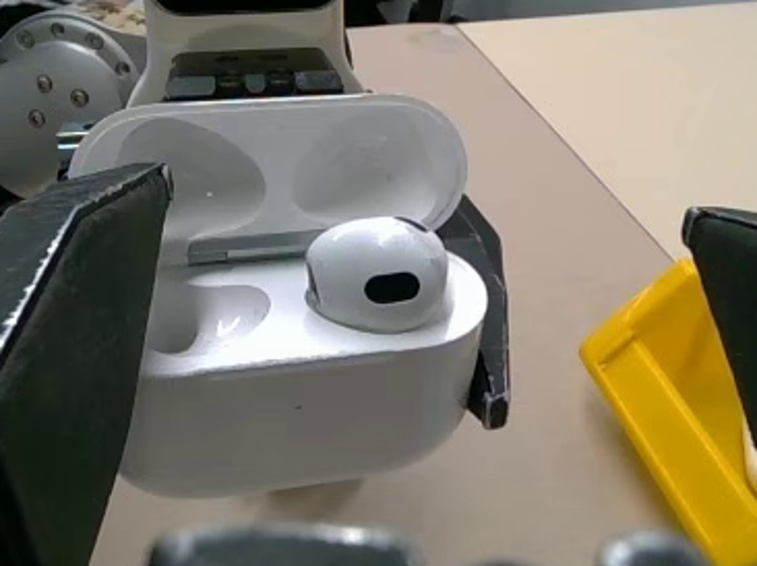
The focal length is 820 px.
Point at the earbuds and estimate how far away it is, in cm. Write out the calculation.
Location: (377, 269)
Edges: (309, 275), (447, 275)
Size in pixels = 447 - 309 = 138 px
True size: about 1.9 cm
Depth = focal length * true size / size in pixels = 820 * 1.9 / 138 = 11.3 cm
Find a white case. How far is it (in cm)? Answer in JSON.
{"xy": [294, 294], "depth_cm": 11.7}
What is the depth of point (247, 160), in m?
0.137
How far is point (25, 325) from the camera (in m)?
0.062
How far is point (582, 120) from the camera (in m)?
0.601
